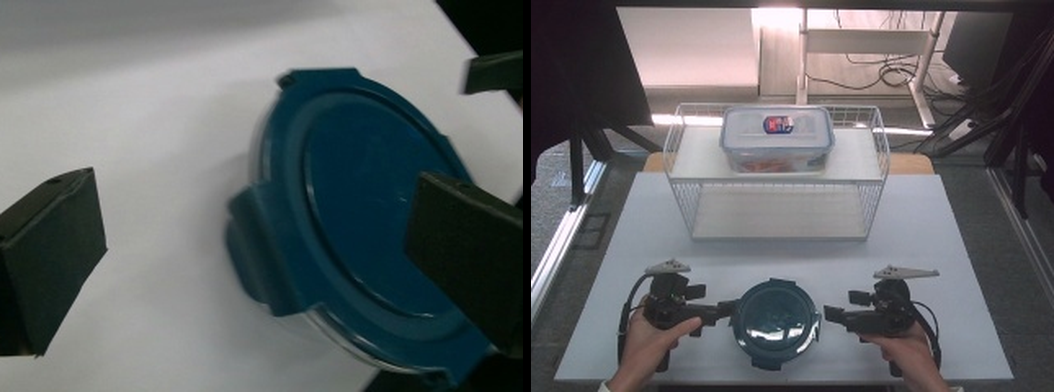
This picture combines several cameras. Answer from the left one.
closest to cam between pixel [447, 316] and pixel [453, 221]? pixel [453, 221]
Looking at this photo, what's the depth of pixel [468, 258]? about 0.082 metres
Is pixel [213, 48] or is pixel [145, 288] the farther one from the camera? pixel [213, 48]
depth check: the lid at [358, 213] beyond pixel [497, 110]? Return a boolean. false
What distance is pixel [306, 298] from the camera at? about 0.130 metres
